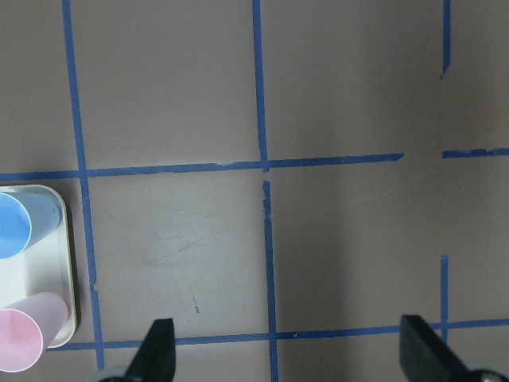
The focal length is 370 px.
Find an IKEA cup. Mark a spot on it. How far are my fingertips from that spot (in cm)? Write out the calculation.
Where the fingertips would meet: pixel (285, 324), depth ≈ 16.0 cm
IKEA cup: pixel (29, 215), depth ≈ 40.6 cm
Forward = object depth − fingertip depth = 40.6 − 16.0 = 24.6 cm
Right of the fingertips ≈ -26.5 cm
Down from the fingertips ≈ -3.1 cm
Straight-line distance = √(forward² + right² + down²) = √(24.6² + (-26.5)² + (-3.1)²) = 36.3 cm
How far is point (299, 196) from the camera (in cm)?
49.5
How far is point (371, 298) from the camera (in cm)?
51.1
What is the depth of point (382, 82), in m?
0.481
